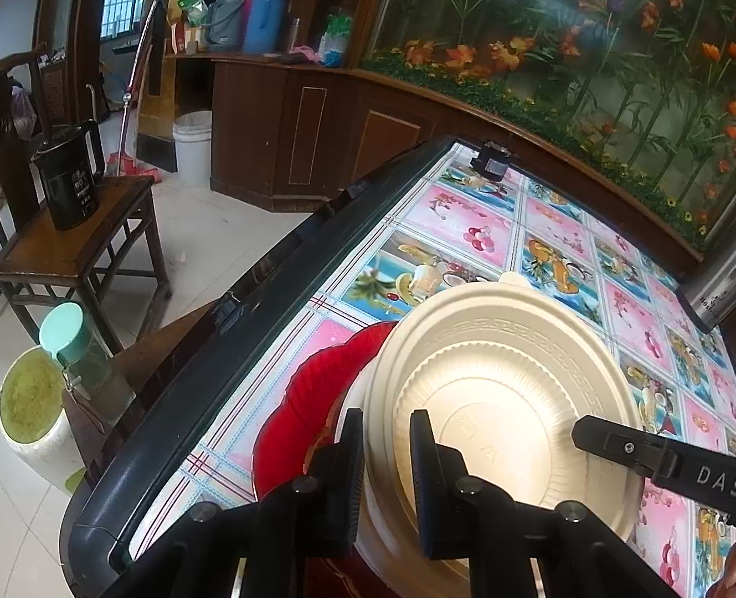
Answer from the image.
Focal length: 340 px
depth difference (the spot at (x=251, y=347) farther than the spot at (x=487, y=309)) ... 2.6 in
the red scalloped plate seen at (x=294, y=398)–the spot at (x=550, y=295) distance ... 12.2 in
closer to camera (the spot at (x=453, y=544) vs the spot at (x=431, y=106)) ... The spot at (x=453, y=544)
depth of the cream disposable bowl seen at (x=504, y=376) ... 6.7 in
